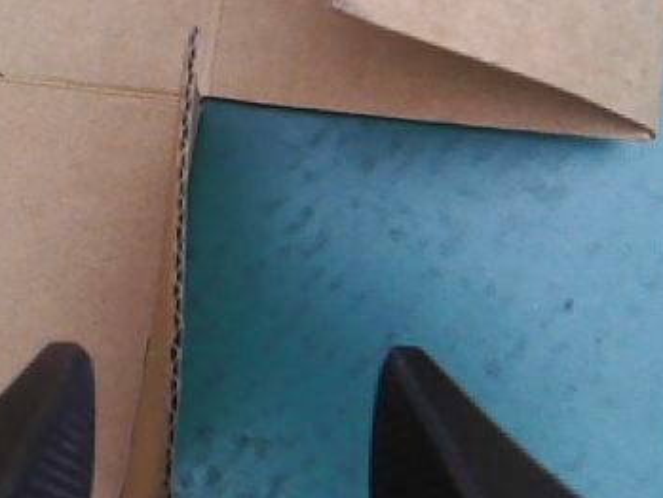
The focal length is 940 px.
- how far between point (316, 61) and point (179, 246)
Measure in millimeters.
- roughly 56 millimetres
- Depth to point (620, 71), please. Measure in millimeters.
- roughly 191 millimetres
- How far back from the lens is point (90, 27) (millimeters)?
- roughly 228 millimetres
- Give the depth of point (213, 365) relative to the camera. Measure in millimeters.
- roughly 225 millimetres
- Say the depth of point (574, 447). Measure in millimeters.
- roughly 224 millimetres
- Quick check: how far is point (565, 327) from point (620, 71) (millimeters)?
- roughly 62 millimetres
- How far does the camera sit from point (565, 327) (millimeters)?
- roughly 224 millimetres
